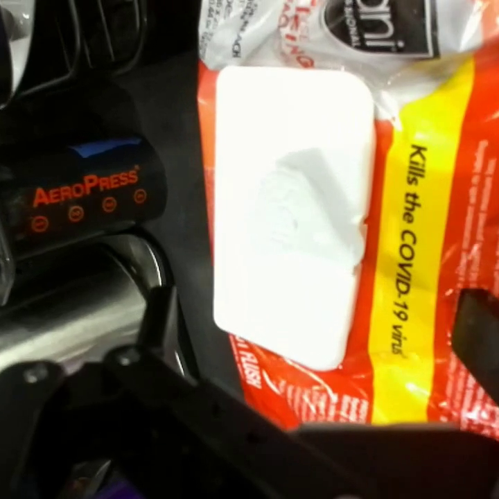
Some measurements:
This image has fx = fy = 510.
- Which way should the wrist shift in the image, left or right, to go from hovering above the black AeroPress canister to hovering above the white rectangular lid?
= right
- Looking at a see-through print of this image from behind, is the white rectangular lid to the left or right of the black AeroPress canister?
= left
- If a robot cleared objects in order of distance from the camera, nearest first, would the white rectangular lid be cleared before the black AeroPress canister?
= yes
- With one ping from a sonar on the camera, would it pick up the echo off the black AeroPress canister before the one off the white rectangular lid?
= no
